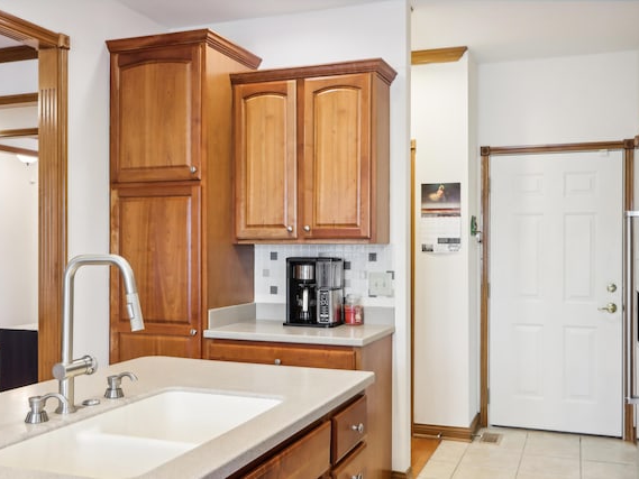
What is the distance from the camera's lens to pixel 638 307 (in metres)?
3.00

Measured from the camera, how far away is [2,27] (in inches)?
122

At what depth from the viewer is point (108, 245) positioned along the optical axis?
12.4ft

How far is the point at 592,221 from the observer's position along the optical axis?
4.91 meters

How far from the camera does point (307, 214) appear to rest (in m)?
3.70

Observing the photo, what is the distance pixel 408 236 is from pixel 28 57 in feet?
9.98

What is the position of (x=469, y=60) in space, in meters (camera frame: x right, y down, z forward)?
(1.04, -1.24, 4.78)

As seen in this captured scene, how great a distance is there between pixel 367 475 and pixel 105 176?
2.10 m

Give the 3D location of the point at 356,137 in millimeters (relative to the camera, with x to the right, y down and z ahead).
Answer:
(192, -530, 3599)

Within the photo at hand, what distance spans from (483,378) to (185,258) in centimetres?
259

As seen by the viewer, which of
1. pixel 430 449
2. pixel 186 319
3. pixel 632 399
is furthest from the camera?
pixel 430 449

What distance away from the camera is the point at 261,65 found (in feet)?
13.5

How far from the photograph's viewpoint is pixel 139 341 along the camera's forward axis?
12.2 ft

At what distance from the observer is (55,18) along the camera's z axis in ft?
11.2

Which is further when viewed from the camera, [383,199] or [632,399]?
[383,199]

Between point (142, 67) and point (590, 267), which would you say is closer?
point (142, 67)

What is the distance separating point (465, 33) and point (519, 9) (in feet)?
1.46

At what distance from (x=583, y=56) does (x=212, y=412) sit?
4.10 m

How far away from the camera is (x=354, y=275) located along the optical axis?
3960mm

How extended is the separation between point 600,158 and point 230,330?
2.93 metres

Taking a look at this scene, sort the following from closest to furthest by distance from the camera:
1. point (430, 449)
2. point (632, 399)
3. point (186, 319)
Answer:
1. point (632, 399)
2. point (186, 319)
3. point (430, 449)

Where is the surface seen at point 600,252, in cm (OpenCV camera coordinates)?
(197, 9, 489)

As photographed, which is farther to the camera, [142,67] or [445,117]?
[445,117]
